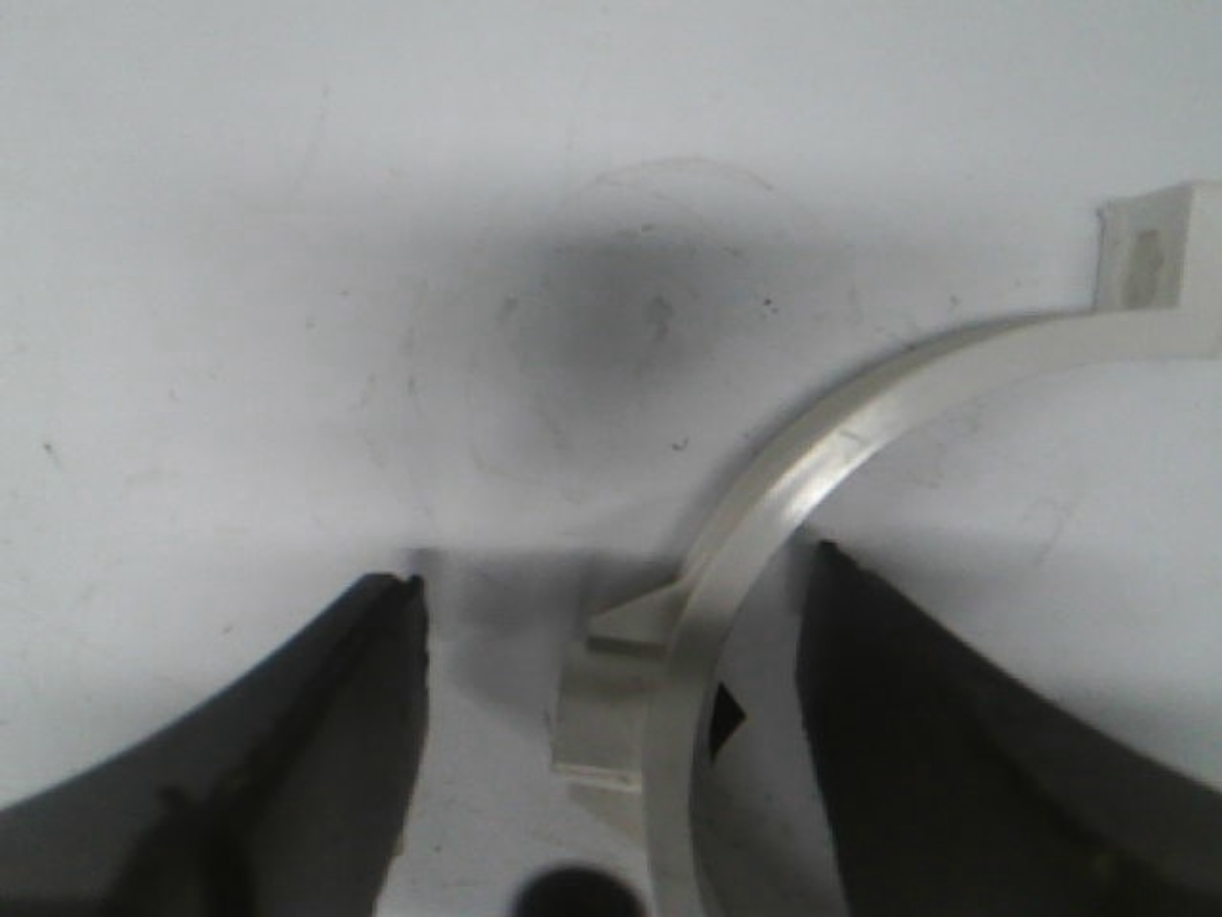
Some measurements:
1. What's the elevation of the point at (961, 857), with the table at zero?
~0.053 meters
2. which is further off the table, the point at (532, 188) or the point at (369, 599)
the point at (369, 599)
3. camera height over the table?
~0.132 meters
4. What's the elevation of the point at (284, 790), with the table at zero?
~0.057 meters
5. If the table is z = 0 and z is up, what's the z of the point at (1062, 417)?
~0.000 meters
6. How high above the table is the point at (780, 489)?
~0.015 meters
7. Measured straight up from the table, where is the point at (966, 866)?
~0.054 meters
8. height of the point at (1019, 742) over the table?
~0.056 meters
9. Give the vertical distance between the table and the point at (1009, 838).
~0.060 meters
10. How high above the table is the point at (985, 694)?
~0.048 meters
